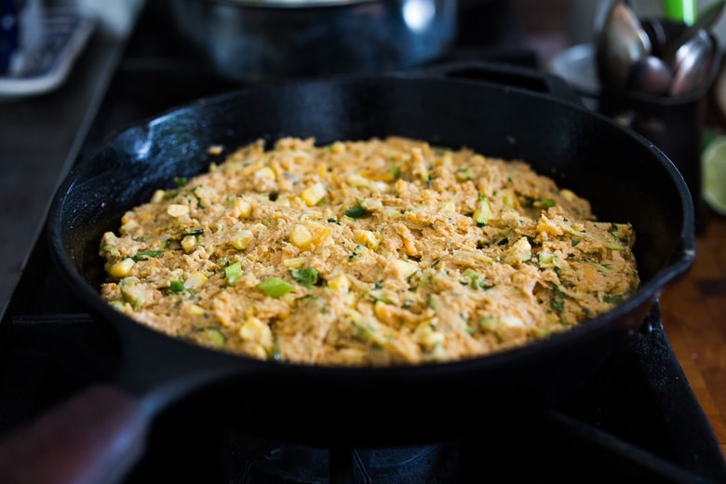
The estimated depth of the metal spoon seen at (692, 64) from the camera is 0.817 metres.
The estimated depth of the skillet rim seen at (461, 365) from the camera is 0.508 metres.
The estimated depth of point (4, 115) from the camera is 0.937 metres.
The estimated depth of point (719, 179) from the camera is 0.900 metres.
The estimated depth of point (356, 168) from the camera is 0.725 metres.
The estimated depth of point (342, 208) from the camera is 0.673 metres.
